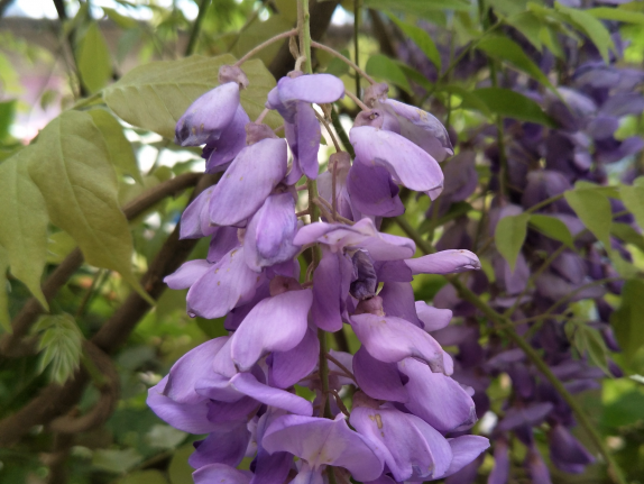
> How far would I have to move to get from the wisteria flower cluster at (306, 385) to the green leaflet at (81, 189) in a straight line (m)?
0.089m
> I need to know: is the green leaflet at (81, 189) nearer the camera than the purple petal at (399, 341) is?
Nope
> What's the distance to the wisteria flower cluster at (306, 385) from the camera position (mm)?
250mm
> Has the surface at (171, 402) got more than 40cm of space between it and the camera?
Nope
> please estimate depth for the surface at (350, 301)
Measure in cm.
23.4cm
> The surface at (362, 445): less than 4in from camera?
Nope
